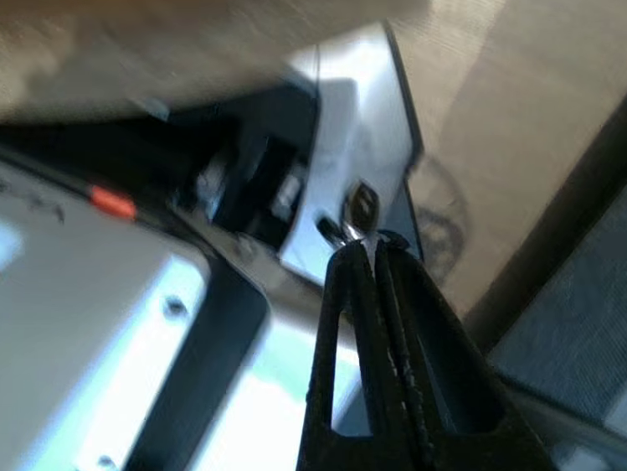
Prompt: Depth order question: does the spot at (152, 344) come after the spot at (531, 140) going away from the camera? (Y/N)
Response: N.

Prompt: Depth order question: does the spot at (626, 81) come after the spot at (187, 395) going away from the camera? (Y/N)
Response: Y.

Prompt: What distance is there between the spot at (531, 140) and the spot at (187, 395)?
Response: 651 mm.

Prompt: Distance of the spot at (491, 152) from the lens?
Response: 763 mm.

Prompt: If I'm looking through this camera, how far away is the spot at (502, 180)?
Response: 783 mm.

Prompt: Tell me the distance between the camera and the spot at (466, 62).
Response: 702 mm.

